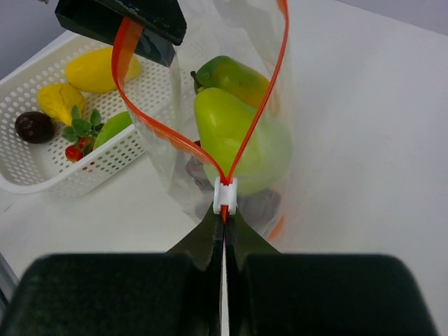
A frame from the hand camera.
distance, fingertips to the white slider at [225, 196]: 0.027 m
